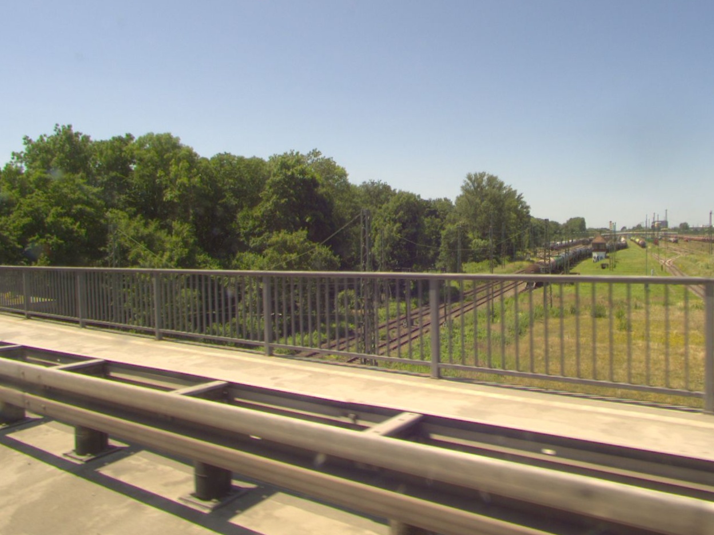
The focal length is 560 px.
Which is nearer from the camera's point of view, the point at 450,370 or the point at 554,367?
the point at 450,370

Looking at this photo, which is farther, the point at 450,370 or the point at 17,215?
the point at 17,215

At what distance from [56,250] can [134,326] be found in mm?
48539

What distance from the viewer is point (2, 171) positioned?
202 ft

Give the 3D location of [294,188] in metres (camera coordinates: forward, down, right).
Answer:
(78.12, -10.48, -8.34)

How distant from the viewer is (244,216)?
78.1m

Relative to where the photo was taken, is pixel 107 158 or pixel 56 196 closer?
pixel 56 196

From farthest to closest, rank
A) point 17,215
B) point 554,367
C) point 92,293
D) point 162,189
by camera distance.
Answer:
point 162,189 > point 17,215 > point 554,367 > point 92,293

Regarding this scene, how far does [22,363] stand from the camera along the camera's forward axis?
4998 millimetres

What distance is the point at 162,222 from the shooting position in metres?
74.9

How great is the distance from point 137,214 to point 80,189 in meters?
12.8

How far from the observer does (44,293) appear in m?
10.9

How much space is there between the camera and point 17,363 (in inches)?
195

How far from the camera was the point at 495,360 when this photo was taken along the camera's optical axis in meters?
40.4

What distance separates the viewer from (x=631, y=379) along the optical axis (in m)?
36.3

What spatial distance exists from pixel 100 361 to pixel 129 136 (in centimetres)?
8008

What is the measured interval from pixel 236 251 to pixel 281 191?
10.5 metres

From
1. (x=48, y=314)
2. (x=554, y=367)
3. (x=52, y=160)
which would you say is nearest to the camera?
(x=48, y=314)

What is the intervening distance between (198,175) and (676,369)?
6168 centimetres

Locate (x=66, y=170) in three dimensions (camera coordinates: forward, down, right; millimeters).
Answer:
(70726, -11290, -34773)

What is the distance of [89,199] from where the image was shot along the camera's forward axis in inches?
2332

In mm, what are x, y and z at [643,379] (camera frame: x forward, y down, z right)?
(36109, 7236, 19101)

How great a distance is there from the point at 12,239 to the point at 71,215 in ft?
37.3
